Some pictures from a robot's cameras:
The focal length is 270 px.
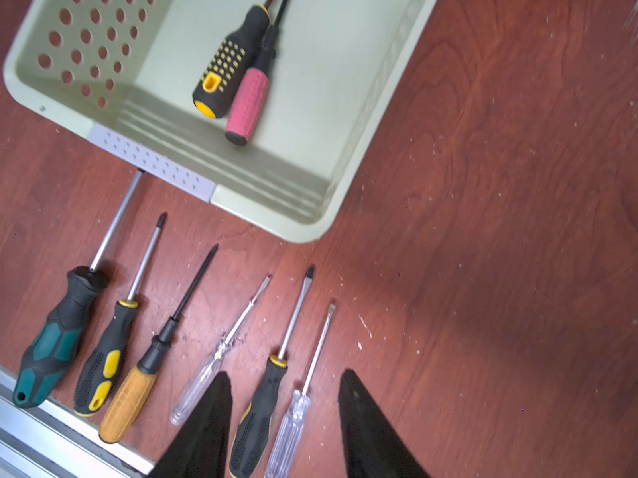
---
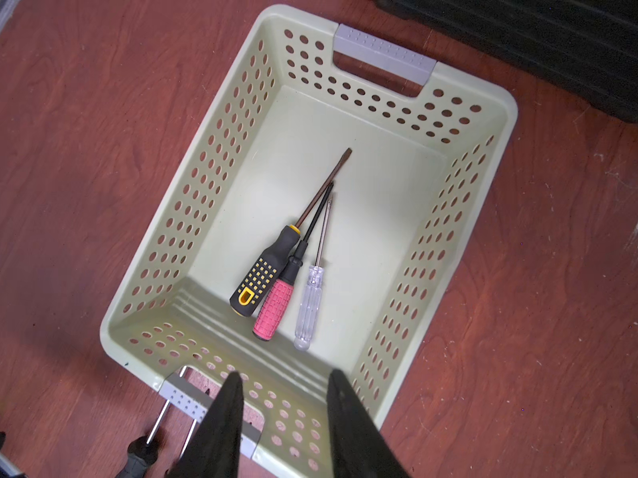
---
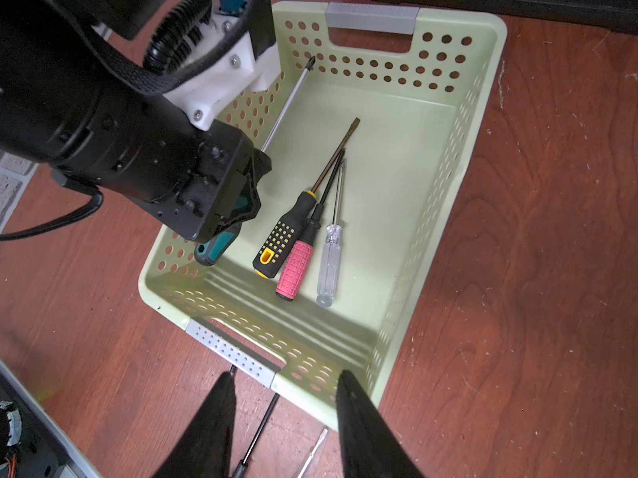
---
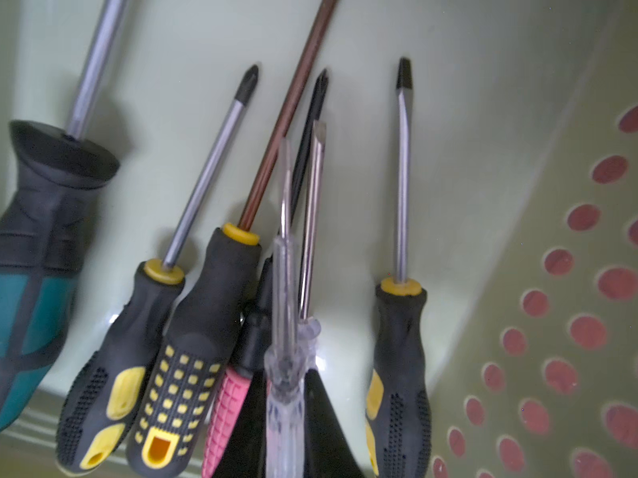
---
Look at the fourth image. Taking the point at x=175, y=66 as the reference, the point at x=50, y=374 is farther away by 2.1 cm.
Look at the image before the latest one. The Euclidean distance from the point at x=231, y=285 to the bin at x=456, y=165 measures 23.3 cm.
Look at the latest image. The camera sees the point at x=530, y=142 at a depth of 11.1 cm.
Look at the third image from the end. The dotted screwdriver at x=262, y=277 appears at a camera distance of 24.9 cm.
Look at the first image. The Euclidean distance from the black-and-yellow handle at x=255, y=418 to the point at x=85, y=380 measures 13.4 cm.
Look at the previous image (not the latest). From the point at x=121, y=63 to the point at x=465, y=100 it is 25.8 cm.
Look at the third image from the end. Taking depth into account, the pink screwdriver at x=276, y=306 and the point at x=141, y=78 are 30.1 cm apart.
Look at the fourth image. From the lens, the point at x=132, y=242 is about 9.7 cm away.
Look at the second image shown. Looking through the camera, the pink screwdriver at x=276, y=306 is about 25.2 cm away.
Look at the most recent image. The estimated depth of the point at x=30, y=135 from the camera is 7.0 cm.
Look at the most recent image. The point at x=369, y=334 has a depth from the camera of 12.2 cm.
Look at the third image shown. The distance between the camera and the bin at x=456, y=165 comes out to 19.4 cm.
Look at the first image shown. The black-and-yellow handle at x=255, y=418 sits 19.7 cm from the camera.
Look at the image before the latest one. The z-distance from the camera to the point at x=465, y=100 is 24.8 cm.
